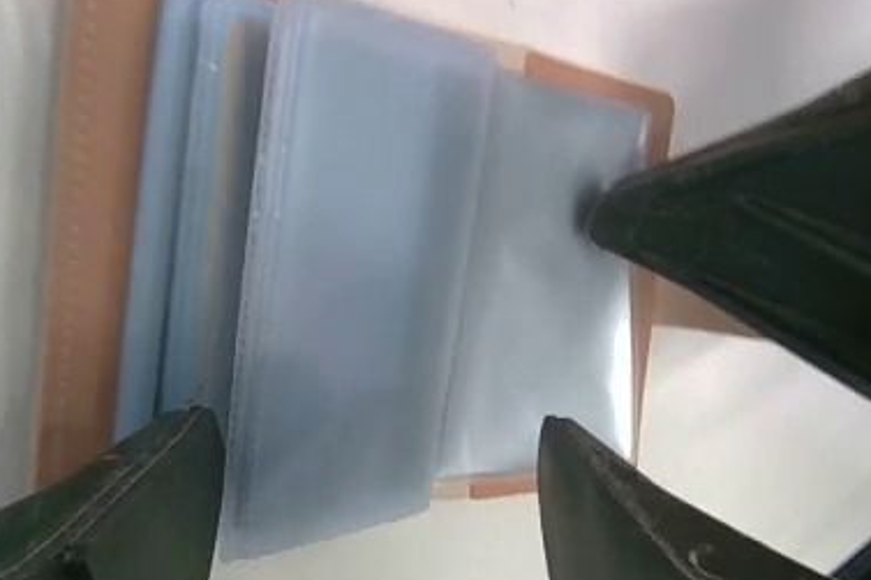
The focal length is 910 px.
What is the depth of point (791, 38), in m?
0.265
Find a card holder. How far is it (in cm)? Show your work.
Location: (375, 121)
Edge pixels: (319, 539), (388, 15)
Apparent size = √((388 − 319)² + (539 − 15)²) = 529 px
Physical size ≈ 10.4 cm
Depth = focal length × physical size / apparent size = 910 × 10.4 / 529 = 17.9 cm
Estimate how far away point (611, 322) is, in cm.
23.3
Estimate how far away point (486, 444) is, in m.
0.213
